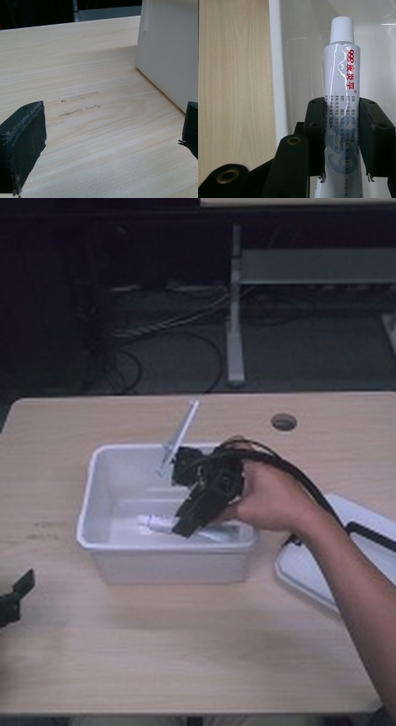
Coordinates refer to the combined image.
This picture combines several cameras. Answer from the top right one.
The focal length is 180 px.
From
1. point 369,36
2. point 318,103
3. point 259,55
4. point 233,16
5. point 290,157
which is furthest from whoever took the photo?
point 233,16

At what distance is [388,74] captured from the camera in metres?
0.211

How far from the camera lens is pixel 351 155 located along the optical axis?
90 millimetres

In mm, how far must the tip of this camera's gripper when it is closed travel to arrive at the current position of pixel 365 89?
123

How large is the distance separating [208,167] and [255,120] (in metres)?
0.087

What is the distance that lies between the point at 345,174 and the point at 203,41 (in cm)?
29.0

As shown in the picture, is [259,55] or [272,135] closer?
[272,135]

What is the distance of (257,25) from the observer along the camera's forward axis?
10.80 inches

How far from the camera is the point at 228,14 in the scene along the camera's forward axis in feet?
0.951

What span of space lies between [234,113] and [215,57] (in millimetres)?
91

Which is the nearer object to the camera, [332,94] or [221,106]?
[332,94]

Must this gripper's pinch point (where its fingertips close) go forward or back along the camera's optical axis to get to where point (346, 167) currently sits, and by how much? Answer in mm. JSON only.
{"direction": "back", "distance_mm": 21}

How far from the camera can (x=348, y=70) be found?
9.8 cm

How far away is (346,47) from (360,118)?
41 mm

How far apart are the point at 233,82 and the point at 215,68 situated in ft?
0.117

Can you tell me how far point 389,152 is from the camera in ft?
0.225

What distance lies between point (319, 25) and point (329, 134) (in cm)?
17.6

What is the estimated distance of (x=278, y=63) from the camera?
4.47 inches

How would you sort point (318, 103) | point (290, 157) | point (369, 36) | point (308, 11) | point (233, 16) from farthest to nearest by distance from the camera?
point (233, 16)
point (369, 36)
point (308, 11)
point (318, 103)
point (290, 157)

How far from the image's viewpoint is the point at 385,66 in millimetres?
213

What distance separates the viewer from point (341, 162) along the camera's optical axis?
8.9cm

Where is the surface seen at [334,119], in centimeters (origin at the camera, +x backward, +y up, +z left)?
(-9.4, -1.1, -2.0)

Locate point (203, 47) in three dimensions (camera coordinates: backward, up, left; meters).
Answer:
(-0.291, 0.077, 0.139)

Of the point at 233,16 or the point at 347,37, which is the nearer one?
the point at 347,37

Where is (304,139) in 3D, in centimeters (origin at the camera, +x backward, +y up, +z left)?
(-7.1, -1.6, -0.3)

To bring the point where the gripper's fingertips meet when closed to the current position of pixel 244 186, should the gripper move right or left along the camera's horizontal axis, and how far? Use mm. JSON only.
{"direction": "left", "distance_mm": 40}

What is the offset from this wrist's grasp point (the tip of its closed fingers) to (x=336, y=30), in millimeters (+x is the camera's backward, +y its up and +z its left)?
(-1, 50, 0)
